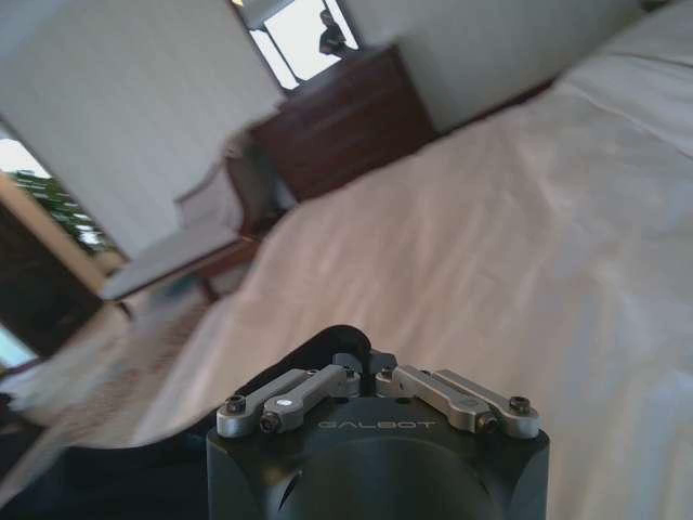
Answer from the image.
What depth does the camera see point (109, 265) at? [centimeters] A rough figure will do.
534
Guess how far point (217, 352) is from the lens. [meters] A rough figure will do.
0.97
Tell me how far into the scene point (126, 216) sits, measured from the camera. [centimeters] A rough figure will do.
400
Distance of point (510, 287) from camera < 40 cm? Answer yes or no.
No
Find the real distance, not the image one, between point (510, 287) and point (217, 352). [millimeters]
650
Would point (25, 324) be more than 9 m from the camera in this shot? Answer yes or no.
No
